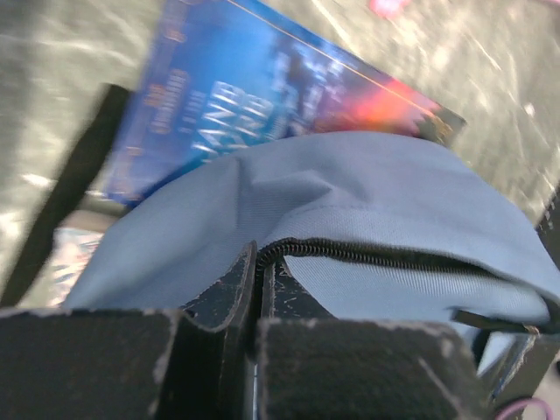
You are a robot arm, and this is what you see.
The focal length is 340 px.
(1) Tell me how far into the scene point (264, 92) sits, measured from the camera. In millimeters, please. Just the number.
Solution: 214
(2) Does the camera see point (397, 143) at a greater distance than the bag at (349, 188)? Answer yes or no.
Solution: Yes
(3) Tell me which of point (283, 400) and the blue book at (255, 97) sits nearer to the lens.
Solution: point (283, 400)
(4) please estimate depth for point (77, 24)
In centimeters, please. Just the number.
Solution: 20.6
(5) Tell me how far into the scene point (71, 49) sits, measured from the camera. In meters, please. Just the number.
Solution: 0.209
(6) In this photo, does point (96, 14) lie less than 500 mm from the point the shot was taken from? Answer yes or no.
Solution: Yes
